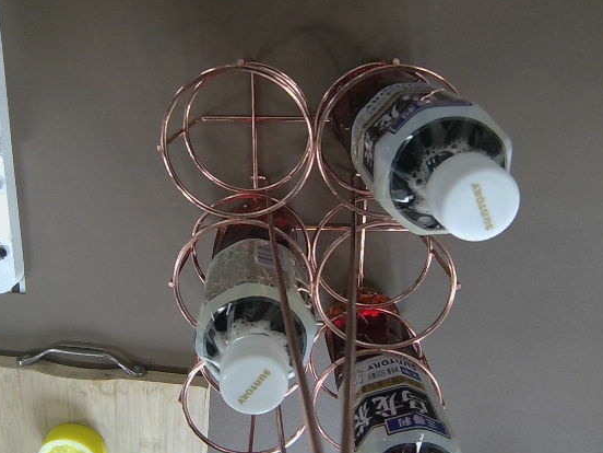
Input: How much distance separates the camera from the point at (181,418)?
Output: 0.471 m
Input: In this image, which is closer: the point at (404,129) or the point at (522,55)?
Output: The point at (404,129)
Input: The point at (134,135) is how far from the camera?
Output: 0.396 m
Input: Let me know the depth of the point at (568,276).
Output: 0.434 m
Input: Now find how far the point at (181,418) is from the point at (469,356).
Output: 0.270 m
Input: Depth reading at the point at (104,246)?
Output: 0.428 m
